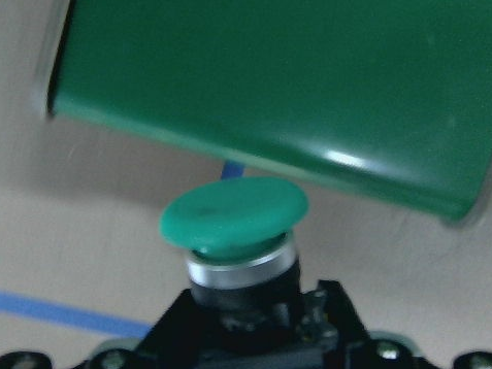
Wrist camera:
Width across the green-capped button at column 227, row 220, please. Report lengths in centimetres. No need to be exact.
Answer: 4 cm
